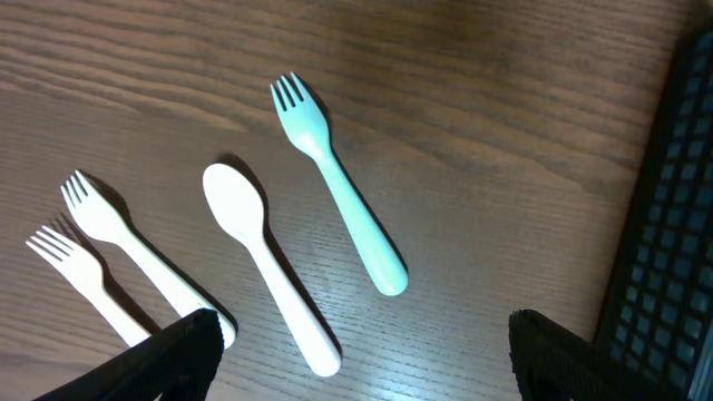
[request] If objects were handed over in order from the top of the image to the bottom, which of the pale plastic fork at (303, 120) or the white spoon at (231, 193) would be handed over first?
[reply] The pale plastic fork.
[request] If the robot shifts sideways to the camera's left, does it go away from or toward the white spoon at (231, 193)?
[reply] Toward.
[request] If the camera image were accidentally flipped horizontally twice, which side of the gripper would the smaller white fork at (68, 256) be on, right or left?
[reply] Left.
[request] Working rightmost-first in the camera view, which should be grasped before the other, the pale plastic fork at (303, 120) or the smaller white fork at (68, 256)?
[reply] The pale plastic fork.
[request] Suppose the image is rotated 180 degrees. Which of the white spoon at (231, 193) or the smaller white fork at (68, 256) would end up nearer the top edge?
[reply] The smaller white fork.
